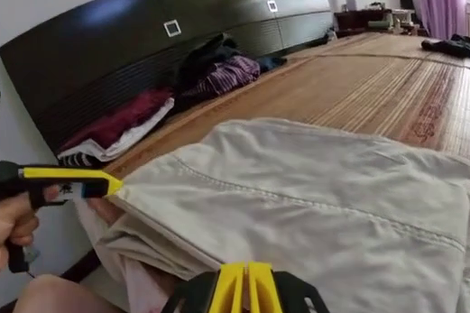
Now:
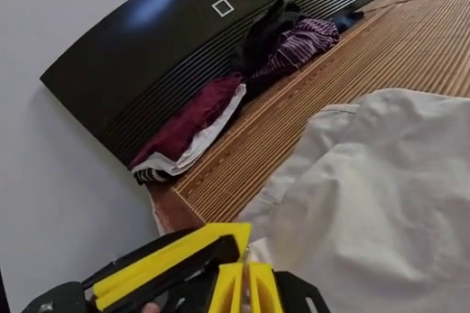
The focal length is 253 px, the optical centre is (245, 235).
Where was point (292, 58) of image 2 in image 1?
[217, 86]
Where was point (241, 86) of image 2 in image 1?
[170, 99]
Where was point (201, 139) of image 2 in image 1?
[129, 136]
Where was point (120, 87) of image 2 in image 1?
[66, 77]
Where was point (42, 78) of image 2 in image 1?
[0, 49]
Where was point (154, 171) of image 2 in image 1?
[84, 156]
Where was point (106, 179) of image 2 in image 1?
[31, 160]
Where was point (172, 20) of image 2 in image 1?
[127, 28]
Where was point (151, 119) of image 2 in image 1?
[85, 112]
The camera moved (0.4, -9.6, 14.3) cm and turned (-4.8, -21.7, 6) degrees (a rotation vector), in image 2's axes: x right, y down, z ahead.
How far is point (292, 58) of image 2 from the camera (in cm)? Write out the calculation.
Match in image 1: (217, 86)
Lens distortion: too large to triangulate
Depth: about 64.5 cm
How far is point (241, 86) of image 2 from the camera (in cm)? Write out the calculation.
Match in image 1: (170, 99)
Lens distortion: too large to triangulate
Depth: about 63.8 cm
